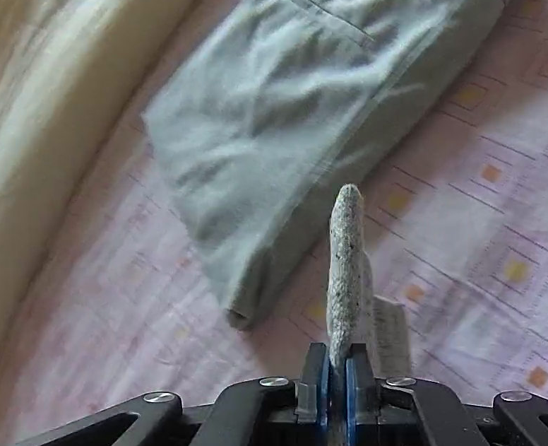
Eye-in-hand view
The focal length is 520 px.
Input: What depth would a depth sensor at the camera report for the point at (x=542, y=166)? Measure in inches. Number only.
Output: 10.5
Input: how far away is the point at (x=306, y=172) from the point at (x=133, y=24)
Measure in inches. Number only.
Output: 12.8
Input: the camera and the point at (x=198, y=261) less than 40 inches apart?
Output: yes
Input: Estimate the real-world distance between the point at (x=121, y=143) and the point at (x=542, y=166). Measure in inches. Number only.
Output: 16.6
Input: Please tell me the depth of the point at (x=377, y=145) as seen from the camera. Measure in inches. Number only.
Output: 12.7
Input: Give me the depth of the point at (x=121, y=143). Measure in inches. Number only.
Output: 21.4
